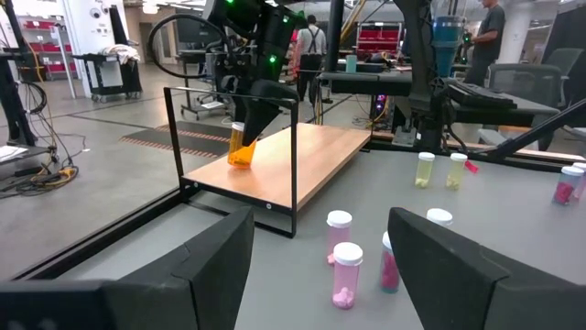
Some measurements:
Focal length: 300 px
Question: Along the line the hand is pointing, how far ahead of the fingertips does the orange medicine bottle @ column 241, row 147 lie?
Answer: 0.371 metres

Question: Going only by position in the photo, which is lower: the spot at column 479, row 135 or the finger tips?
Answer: the finger tips

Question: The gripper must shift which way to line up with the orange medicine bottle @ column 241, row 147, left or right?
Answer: left

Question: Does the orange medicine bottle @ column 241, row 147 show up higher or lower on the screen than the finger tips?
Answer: higher

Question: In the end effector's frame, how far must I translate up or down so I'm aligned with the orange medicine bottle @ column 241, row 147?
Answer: 0.078 metres down

